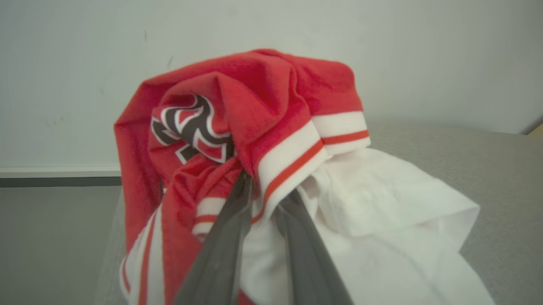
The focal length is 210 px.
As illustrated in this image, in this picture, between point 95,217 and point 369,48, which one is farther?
point 95,217

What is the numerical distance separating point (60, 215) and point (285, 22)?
0.595 metres

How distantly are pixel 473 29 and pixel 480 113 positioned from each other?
24.4cm

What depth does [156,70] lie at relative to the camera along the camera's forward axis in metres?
0.341

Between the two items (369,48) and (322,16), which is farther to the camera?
(369,48)

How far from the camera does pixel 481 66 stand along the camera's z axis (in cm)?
39.7

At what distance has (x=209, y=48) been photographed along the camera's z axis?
12.81 inches

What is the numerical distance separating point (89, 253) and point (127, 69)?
367mm

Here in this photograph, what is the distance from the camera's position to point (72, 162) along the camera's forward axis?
18.33 inches

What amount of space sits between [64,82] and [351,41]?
0.485 m

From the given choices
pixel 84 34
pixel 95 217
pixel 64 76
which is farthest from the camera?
pixel 95 217

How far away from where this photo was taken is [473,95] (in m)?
0.449

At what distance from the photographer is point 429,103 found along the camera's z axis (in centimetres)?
45.8

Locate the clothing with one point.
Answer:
(254, 93)

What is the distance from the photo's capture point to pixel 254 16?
0.301 m

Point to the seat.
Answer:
(474, 144)

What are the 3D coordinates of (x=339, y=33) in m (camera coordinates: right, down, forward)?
(0.107, -0.214, 0.331)

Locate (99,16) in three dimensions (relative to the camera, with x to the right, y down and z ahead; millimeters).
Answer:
(-241, -209, 275)

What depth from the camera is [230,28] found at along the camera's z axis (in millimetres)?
309
